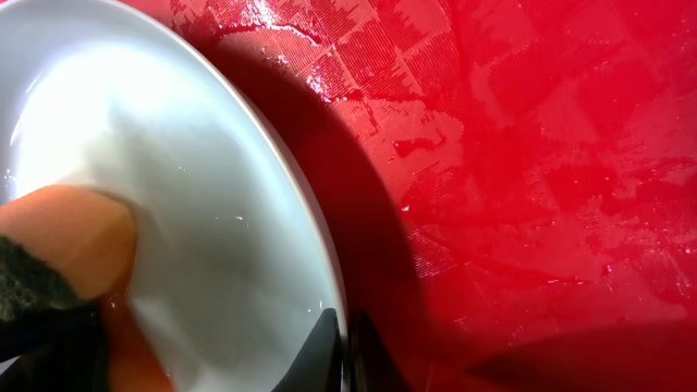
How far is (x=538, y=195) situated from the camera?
0.077 meters

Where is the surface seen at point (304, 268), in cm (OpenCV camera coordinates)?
(-1.2, 2.1, 10.0)

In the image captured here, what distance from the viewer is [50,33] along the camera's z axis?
118mm

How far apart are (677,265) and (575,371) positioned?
3.2 cm

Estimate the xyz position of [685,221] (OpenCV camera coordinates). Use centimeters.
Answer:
(6.6, 0.5, 6.8)

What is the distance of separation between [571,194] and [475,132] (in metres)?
0.024

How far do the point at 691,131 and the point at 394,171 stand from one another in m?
0.057

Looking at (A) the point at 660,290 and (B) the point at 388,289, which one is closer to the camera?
(A) the point at 660,290

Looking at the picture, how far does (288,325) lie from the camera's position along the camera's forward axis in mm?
107

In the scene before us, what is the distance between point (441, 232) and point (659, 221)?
0.140ft

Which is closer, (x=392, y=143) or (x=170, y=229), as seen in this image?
(x=392, y=143)

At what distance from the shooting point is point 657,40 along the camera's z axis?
6.4 cm

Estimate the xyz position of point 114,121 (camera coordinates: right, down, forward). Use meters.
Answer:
(-0.078, -0.025, 0.118)

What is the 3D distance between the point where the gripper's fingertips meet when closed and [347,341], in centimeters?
1.0

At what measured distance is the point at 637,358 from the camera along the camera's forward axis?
0.248ft

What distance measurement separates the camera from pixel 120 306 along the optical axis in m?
0.133

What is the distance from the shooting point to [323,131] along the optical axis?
0.306ft

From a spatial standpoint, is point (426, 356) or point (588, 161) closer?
point (588, 161)

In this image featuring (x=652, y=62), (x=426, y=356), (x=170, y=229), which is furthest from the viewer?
(x=170, y=229)

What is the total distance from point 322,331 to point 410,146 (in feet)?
0.154

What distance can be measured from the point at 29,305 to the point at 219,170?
74 millimetres

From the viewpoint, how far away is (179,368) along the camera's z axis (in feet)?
0.423

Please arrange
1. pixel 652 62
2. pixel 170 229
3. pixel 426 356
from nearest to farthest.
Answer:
pixel 652 62 → pixel 426 356 → pixel 170 229

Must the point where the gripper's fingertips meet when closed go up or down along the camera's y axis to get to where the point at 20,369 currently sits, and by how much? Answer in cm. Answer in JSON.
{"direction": "down", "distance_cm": 2.3}

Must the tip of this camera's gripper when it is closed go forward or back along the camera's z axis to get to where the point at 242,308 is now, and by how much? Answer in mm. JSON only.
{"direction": "forward", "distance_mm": 18}

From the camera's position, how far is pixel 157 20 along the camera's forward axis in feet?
0.352

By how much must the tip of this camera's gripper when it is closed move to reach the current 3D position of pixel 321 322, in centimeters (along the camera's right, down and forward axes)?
(-0.5, -0.5, -1.4)
